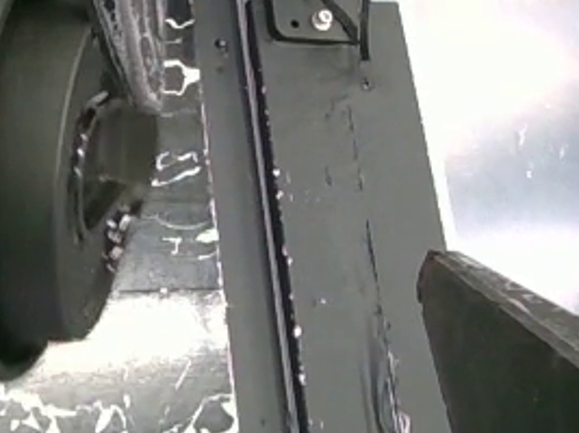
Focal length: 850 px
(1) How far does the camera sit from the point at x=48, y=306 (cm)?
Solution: 14.3
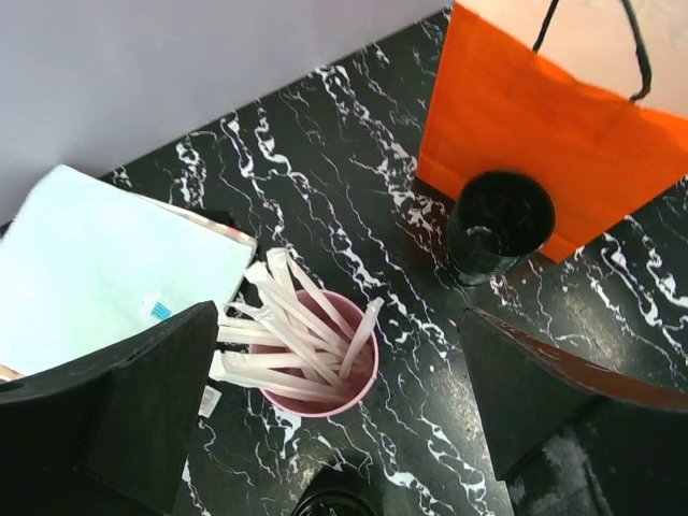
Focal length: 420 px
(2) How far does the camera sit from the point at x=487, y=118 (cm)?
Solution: 37.2
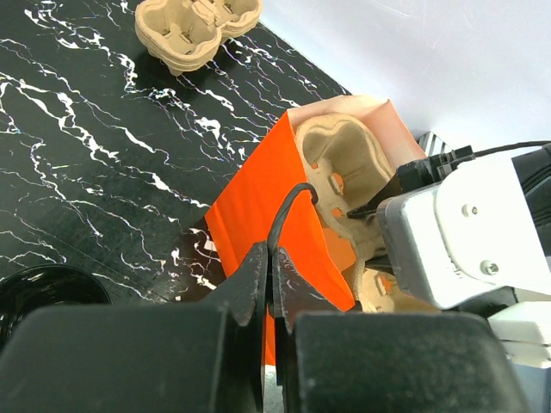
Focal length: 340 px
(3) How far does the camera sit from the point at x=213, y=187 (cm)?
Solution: 49.0
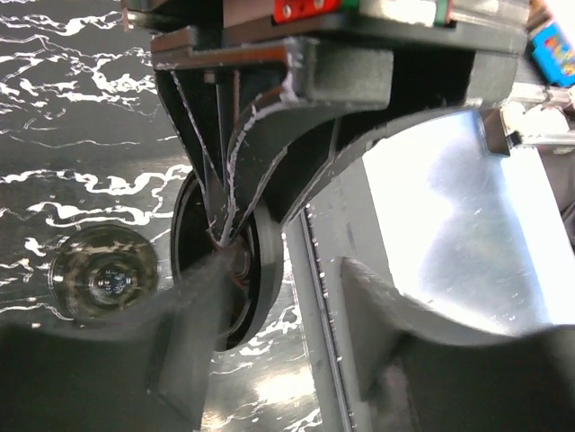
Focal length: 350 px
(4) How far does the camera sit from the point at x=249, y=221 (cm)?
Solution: 14.1
